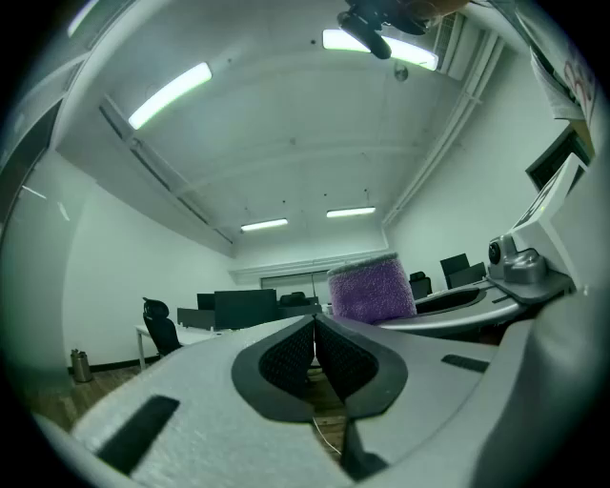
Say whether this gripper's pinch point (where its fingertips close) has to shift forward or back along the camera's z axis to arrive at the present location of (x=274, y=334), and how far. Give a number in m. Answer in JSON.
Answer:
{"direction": "back", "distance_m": 0.034}

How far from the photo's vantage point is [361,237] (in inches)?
172.65

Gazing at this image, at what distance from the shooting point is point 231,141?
203.6 cm

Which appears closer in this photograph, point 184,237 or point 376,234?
point 184,237

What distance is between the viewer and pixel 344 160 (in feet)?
8.74

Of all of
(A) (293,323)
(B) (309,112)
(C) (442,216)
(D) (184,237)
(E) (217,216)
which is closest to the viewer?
(A) (293,323)

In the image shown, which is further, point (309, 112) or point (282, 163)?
point (282, 163)

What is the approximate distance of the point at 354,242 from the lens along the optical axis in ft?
14.36

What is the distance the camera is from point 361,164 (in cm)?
276.0

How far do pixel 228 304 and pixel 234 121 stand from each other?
2.62 metres

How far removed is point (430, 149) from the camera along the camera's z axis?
2114mm

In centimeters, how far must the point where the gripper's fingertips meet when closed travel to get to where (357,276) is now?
4.0

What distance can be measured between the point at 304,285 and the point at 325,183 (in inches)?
120.24

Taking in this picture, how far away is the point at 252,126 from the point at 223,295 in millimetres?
2507

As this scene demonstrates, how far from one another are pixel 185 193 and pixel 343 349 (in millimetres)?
4355

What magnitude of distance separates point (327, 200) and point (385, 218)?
189.6cm

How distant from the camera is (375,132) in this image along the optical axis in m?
2.09

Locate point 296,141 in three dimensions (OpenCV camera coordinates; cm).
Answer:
(-23.8, -180.0, 224.1)

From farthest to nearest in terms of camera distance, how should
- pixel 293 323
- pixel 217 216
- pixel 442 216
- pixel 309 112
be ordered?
pixel 217 216, pixel 442 216, pixel 309 112, pixel 293 323

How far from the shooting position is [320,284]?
4404 mm

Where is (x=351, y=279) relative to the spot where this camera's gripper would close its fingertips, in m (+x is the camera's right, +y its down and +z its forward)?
(0.026, -0.023, 0.005)

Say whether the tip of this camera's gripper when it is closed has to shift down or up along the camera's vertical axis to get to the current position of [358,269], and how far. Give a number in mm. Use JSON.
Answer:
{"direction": "up", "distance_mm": 32}

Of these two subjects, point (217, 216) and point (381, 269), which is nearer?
point (381, 269)

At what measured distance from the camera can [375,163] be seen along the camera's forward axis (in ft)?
8.95

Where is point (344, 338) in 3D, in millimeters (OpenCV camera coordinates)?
(19, 53, 70)

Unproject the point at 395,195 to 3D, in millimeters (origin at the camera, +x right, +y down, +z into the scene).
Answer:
(2447, -1363, 3715)

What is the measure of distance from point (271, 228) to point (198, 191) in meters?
2.43
